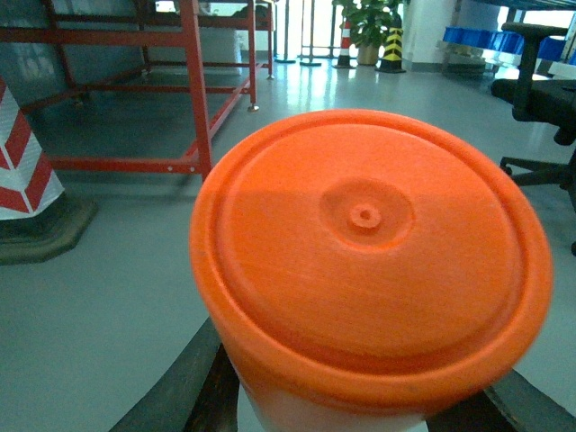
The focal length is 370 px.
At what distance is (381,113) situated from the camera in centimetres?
6.7

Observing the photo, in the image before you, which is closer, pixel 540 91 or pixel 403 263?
pixel 403 263

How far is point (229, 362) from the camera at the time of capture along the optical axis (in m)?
0.075

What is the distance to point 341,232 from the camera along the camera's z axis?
0.202 ft

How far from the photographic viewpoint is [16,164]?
3.285ft

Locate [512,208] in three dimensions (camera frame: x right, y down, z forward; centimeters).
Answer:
(3.7, -0.3, 6.1)

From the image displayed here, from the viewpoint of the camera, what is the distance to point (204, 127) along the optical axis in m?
1.231

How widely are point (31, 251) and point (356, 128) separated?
123.4cm

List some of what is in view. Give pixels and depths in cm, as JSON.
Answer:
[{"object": "orange-lidded container", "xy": [369, 261], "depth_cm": 6.1}, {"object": "striped cone", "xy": [22, 172], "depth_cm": 102.1}]

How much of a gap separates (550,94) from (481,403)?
1.374 metres

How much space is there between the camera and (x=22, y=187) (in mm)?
1014

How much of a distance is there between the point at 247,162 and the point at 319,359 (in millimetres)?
36

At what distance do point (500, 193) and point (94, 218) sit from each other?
138.3cm

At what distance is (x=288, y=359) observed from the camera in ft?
0.198

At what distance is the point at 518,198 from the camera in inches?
2.42

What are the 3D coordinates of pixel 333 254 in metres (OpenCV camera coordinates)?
(0.007, 0.005, 0.062)

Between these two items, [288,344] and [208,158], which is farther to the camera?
[208,158]
